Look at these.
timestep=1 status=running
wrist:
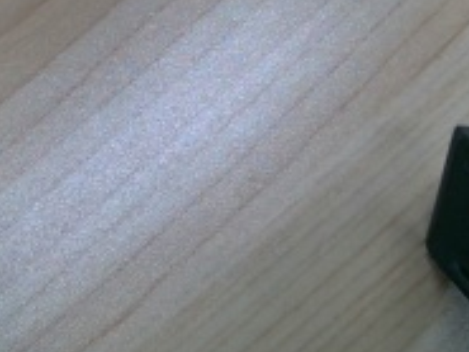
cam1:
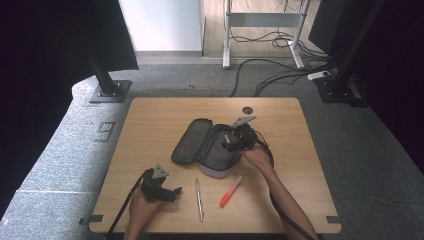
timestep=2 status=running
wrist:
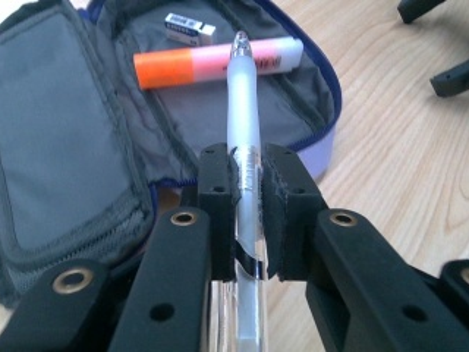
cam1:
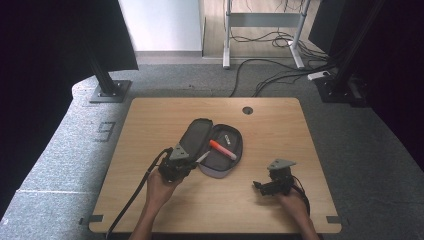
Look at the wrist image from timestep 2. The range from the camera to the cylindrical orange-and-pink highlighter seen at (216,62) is 0.22 m.
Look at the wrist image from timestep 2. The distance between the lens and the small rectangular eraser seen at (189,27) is 0.25 m.
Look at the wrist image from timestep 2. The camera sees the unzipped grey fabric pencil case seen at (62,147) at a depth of 0.19 m.
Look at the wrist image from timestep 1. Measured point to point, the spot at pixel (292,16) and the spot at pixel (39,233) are 0.07 m apart.
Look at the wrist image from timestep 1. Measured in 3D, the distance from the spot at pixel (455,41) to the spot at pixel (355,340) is 0.07 m.
